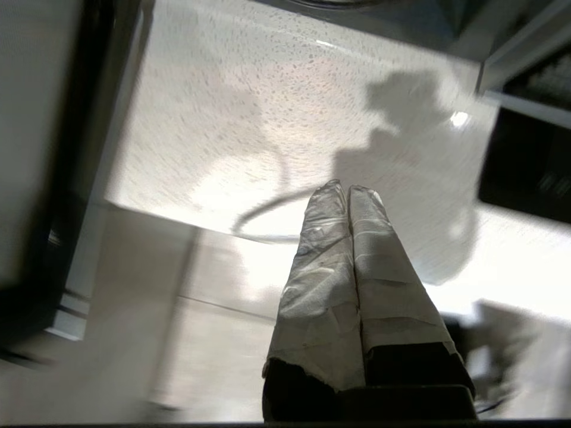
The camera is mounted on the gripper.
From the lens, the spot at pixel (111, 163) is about 45.1cm away.
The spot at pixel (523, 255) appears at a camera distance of 41.4cm.
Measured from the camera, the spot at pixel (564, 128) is 40.2cm away.
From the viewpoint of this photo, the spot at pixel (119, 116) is 44.9cm away.
